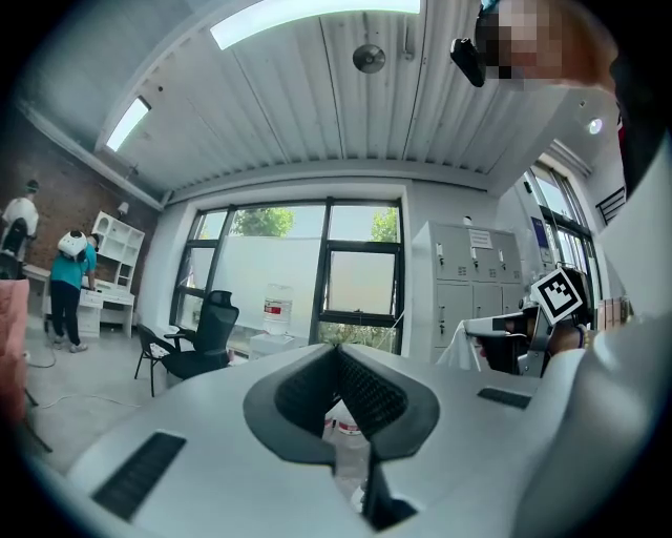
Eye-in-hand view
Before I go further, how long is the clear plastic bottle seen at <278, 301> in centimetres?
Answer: 45.4
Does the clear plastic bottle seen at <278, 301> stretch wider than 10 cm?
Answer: Yes.
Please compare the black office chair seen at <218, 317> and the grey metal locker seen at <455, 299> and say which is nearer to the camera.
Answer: grey metal locker
